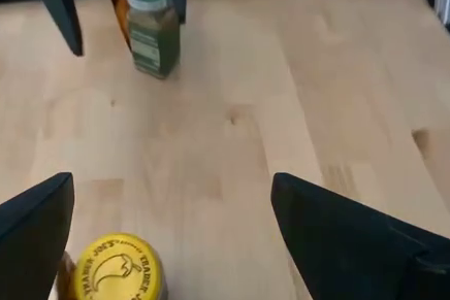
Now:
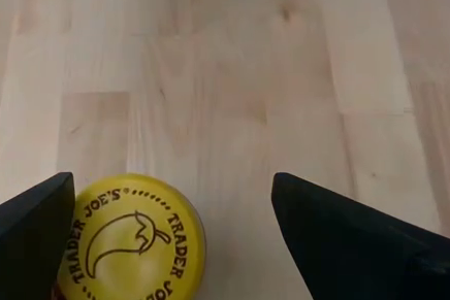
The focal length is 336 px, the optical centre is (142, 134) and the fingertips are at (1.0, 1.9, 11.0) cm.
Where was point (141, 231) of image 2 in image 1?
[124, 264]
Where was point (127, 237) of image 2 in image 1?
[116, 268]
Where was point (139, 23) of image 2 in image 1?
[130, 129]
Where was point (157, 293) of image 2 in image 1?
out of view
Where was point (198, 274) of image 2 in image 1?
[156, 290]
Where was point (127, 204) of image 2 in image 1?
[117, 249]
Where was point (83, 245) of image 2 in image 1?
[91, 272]
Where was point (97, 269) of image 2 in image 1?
[99, 286]
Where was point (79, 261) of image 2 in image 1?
[89, 281]
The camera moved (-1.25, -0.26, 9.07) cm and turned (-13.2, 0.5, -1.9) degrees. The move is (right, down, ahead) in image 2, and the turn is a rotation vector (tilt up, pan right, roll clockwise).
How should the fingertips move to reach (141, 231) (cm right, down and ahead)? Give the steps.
Same point in image 1: (124, 264)
Lens distortion: small
With the camera's turn undone = (124, 264) rotated by (13.2, -0.5, 1.9) degrees = (119, 180)
Parallax in y = 180 − 231 = -51 px
Pixels from centre = 180 − 134 = 46 px
Depth = (focal length × move down − pixels from centre × move ahead) / parallax = (336 × (-0.26) − 46 × 9.07) / (-51) = (-87.36 − 417.22) / (-51) = -504.58 / (-51) = 9.9 cm
Right of the camera = (x − centre x) × depth / focal length = (141 − 142) × 9.9 / 336 = 0.0 cm
Down from the camera = (y − centre y) × depth / focal length = (231 − 134) × 9.9 / 336 = 2.9 cm
Offset = (right, down, depth) − fingertips = (0.0, 2.9, 9.9) − (1.0, 1.9, 11.0) = (-1.0, 1.0, -1.1) cm
Would closing now pinch that exact spot? yes
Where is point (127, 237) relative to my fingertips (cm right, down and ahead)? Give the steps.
Same point in image 1: (116, 268)
Lens distortion: small
With the camera's turn undone = (116, 268) rotated by (13.2, -0.5, 1.9) degrees = (112, 184)
Parallax in y = 184 − 237 = -53 px
Pixels from centre = 184 − 134 = 50 px
Depth = (focal length × move down − pixels from centre × move ahead) / parallax = (336 × (-0.26) − 50 × 9.07) / (-53) = (-87.36 − 453.5) / (-53) = -540.86 / (-53) = 10.2 cm
Right of the camera = (x − centre x) × depth / focal length = (127 − 142) × 10.2 / 336 = -0.5 cm
Down from the camera = (y − centre y) × depth / focal length = (237 − 134) × 10.2 / 336 = 3.1 cm
Offset = (right, down, depth) − fingertips = (-0.5, 3.1, 10.2) − (1.0, 1.9, 11.0) = (-1.5, 1.2, -0.8) cm
Would closing now pinch that exact spot? yes
